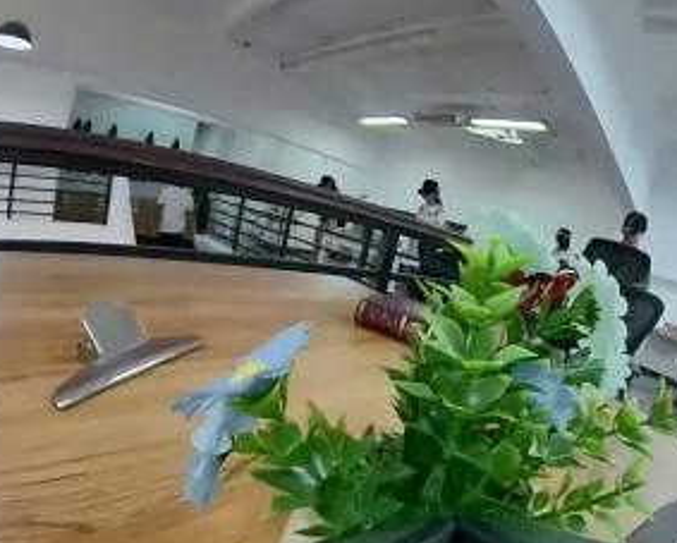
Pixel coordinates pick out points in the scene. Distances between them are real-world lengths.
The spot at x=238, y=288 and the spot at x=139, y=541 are five hundred forty-three millimetres apart.
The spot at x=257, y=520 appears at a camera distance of one hundred seventy-nine millimetres.
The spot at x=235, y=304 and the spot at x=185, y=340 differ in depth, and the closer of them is the spot at x=185, y=340.
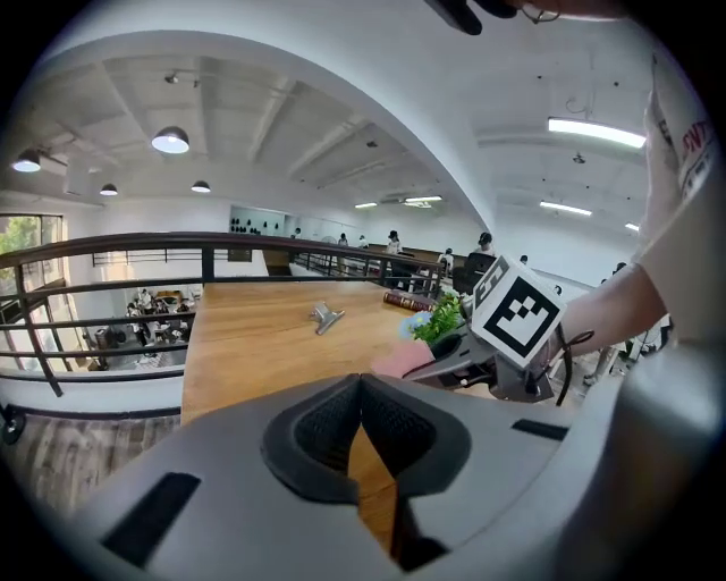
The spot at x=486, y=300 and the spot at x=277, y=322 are four hundred forty-three millimetres apart.
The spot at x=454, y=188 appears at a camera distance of two thousand forty-seven millimetres.
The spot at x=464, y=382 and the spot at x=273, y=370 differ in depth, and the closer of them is the spot at x=464, y=382.
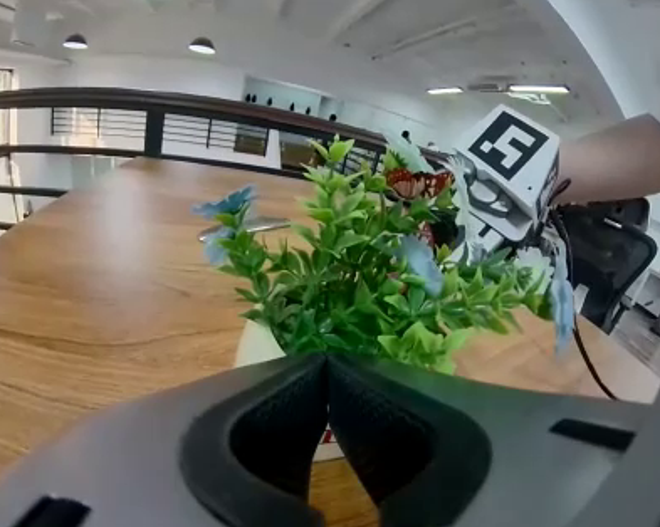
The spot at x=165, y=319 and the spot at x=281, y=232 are two hundred fifty millimetres apart.
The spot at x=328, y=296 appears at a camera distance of one hundred nineteen millimetres.
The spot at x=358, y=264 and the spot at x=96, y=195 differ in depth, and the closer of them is the spot at x=358, y=264.
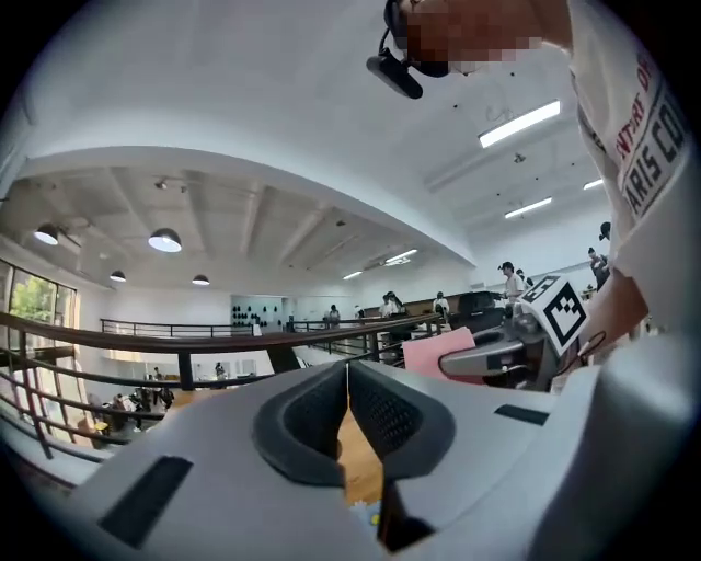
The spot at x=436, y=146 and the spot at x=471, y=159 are seven hundred twenty millimetres apart.
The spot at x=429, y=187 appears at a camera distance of two thousand seven hundred thirty-two millimetres.
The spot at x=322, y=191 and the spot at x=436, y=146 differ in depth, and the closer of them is the spot at x=322, y=191.
